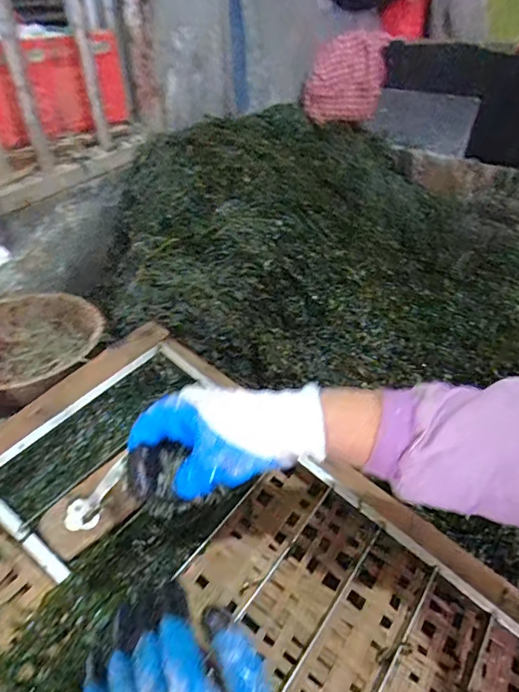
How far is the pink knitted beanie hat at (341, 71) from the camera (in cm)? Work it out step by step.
Edge pixels: (351, 30), (351, 122)
Actual size ≈ 21.0 cm
Apparent size = 122 − 30 = 92 px
Focal length ≈ 470 px
Depth = focal length × actual size / apparent size = 470 × 21.0 / 92 = 107.3 cm
